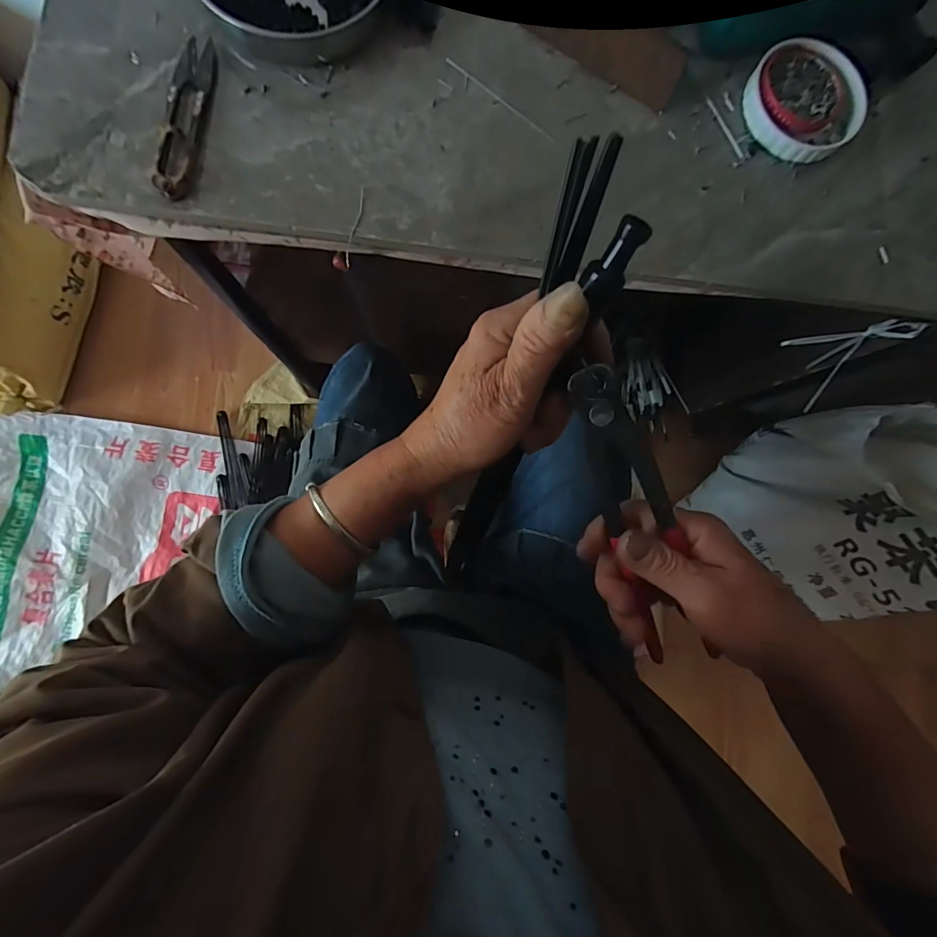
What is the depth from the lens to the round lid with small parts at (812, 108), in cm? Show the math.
Edges: (804, 37), (804, 164)
True size across the line of sight ~ 9.7 cm
Size in the image = 164 - 37 = 127 px
Focal length ~ 460 px
Distance from the camera = focal length * true size / size in the image = 460 * 9.7 / 127 = 35.1 cm
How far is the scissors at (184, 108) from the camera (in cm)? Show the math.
Edges: (208, 38), (175, 201)
True size across the line of sight ~ 11.2 cm
Size in the image = sqrt((208 - 175)**2 + (201 - 38)**2) = 166 px
Distance from the camera = focal length * true size / size in the image = 460 * 11.2 / 166 = 31.0 cm
